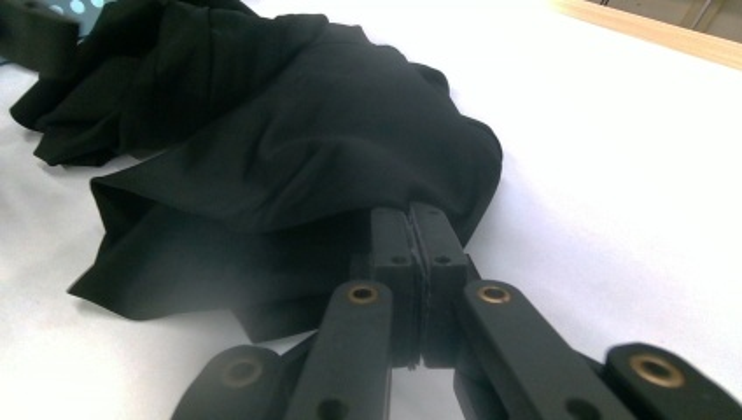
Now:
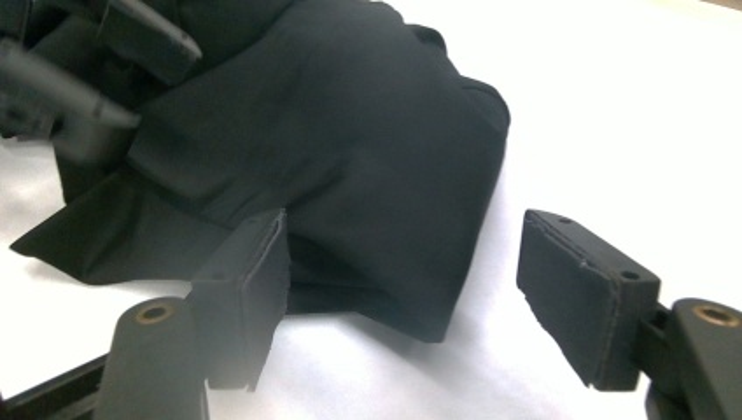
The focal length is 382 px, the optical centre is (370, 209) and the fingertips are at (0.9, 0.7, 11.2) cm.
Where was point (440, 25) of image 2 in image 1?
[440, 65]
